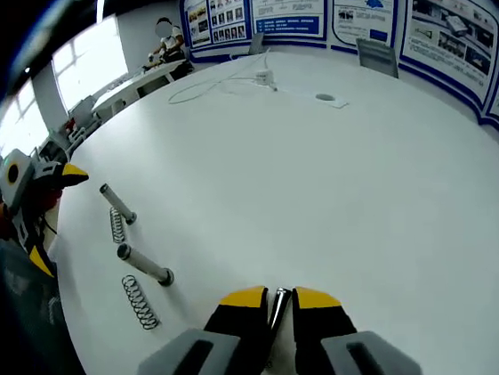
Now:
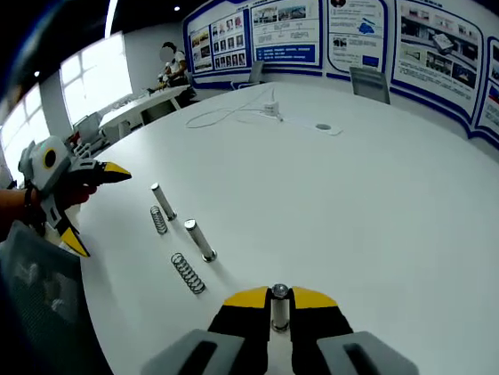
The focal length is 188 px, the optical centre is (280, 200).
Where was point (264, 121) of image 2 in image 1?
[256, 91]
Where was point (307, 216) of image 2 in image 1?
[295, 223]
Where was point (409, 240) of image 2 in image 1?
[431, 262]
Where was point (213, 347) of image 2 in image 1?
on the gripper
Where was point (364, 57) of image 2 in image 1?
[371, 31]
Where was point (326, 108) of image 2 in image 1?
[330, 77]
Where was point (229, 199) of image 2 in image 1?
[194, 195]
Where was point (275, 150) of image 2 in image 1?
[262, 125]
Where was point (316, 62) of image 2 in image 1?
[320, 34]
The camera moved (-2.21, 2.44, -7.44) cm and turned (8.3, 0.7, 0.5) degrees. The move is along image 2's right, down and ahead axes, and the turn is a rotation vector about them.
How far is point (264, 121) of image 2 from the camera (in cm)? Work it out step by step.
Same point in image 1: (256, 91)
Lens distortion: too large to triangulate
Estimated depth ≈ 48.3 cm
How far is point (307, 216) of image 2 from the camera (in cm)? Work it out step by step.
Same point in image 1: (295, 223)
Lens distortion: small
Corrected for the turn = (295, 223) rotated by (-8.3, -0.7, -0.5) degrees = (293, 251)
Parallax in y = 251 - 216 = 35 px
Pixels from centre = 251 - 200 = 51 px
Depth = (focal length * move down - pixels from centre * move ahead) / parallax = (188 * 2.44 - 51 * (-7.44)) / 35 = (458.72 - (-379.44)) / 35 = 838.16 / 35 = 23.9 cm
